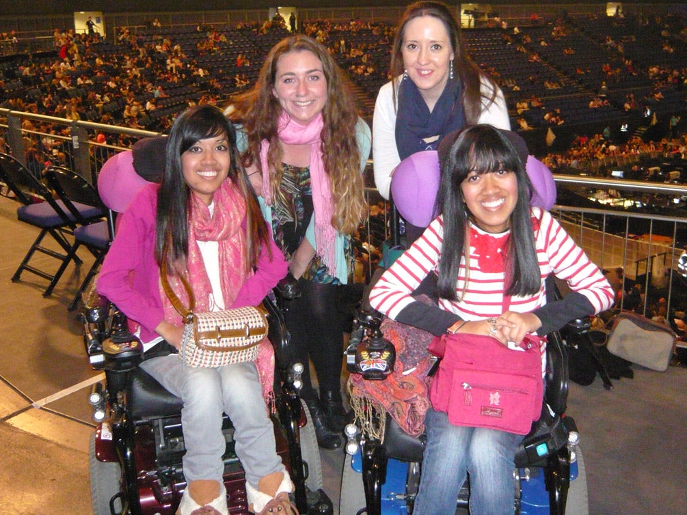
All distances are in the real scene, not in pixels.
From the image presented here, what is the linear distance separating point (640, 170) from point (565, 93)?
31.4 ft

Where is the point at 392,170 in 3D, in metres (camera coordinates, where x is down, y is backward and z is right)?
(-0.33, -2.61, 0.19)

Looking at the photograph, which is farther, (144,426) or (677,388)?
(677,388)

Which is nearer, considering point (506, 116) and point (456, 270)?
point (456, 270)

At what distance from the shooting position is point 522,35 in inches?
1089

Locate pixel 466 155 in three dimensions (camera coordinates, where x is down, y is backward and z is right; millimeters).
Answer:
(-299, -2030, 360)

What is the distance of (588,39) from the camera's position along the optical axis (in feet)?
94.2

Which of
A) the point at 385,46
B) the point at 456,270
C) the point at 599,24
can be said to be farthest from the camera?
the point at 599,24

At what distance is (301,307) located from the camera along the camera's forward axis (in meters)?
2.85

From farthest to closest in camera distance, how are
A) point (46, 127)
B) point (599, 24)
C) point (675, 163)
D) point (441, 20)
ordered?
point (599, 24) → point (675, 163) → point (46, 127) → point (441, 20)

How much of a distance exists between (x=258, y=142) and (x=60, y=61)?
17968mm

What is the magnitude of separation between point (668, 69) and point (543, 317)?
2888 cm

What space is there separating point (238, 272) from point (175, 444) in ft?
2.03

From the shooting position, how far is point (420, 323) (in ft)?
6.63

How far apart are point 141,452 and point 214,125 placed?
1.12 m

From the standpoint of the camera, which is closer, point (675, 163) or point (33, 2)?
point (675, 163)

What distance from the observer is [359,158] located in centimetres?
270

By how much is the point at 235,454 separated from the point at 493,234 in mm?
1123

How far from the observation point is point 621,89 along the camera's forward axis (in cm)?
2420

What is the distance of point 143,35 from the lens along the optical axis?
70.0 ft

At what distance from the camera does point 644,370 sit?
351cm

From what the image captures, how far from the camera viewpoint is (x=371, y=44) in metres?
25.3

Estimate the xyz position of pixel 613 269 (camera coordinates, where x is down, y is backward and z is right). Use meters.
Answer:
(0.09, -4.94, 1.92)
